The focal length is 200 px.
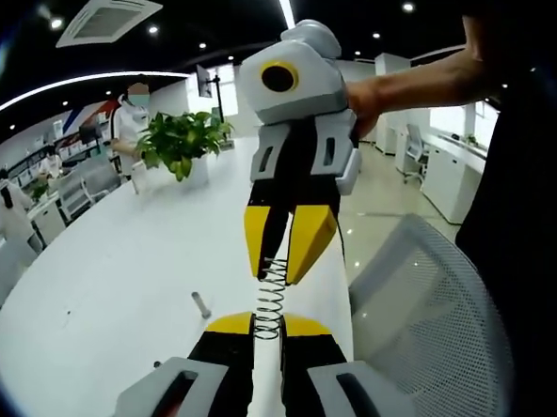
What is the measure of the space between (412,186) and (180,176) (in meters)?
3.11

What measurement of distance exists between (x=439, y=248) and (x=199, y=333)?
1.163ft

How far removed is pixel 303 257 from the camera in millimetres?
103

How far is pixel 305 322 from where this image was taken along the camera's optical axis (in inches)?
3.49

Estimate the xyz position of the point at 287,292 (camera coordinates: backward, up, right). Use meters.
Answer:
(-0.313, -0.141, 0.016)

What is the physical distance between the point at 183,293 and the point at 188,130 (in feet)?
1.78

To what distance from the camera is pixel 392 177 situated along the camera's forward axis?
9.408ft

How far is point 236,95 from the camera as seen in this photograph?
4.86 metres

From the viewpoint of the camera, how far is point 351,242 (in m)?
1.61

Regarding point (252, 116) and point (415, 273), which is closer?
point (415, 273)

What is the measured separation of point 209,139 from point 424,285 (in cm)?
73.7

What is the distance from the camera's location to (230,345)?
0.216 feet

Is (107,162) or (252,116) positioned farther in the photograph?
(252,116)

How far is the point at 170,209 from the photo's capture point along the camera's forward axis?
60.3 centimetres

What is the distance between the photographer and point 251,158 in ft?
3.56

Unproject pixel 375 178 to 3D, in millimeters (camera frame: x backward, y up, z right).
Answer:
(-2852, 486, 1534)

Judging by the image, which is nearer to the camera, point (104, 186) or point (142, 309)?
point (142, 309)
